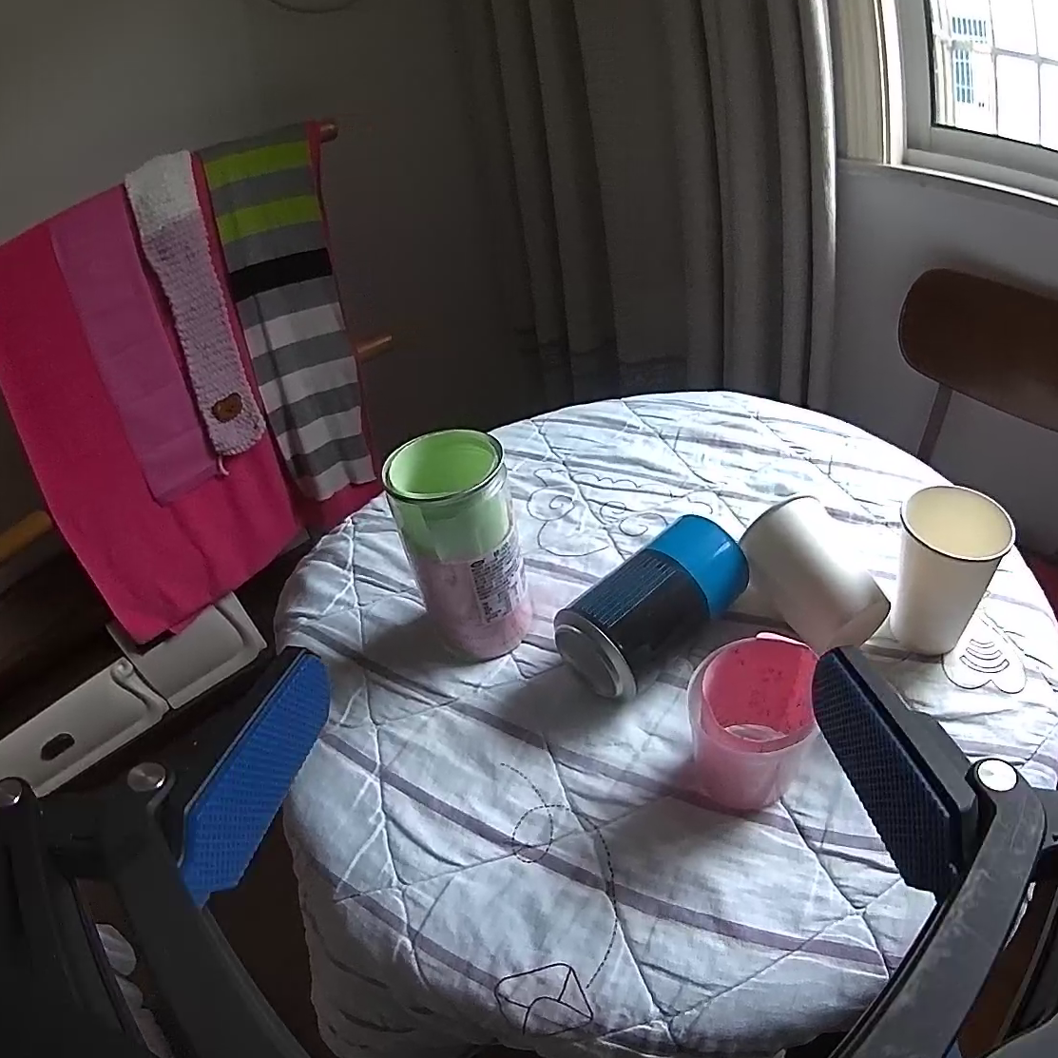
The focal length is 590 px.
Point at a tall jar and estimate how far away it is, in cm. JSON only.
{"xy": [459, 542], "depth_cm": 29.5}
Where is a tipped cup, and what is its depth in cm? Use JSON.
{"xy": [814, 570], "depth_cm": 30.3}
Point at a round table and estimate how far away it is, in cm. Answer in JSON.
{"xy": [581, 884], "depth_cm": 22.6}
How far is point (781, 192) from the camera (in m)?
0.779
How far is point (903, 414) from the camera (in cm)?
88.3
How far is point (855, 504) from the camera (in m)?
0.423
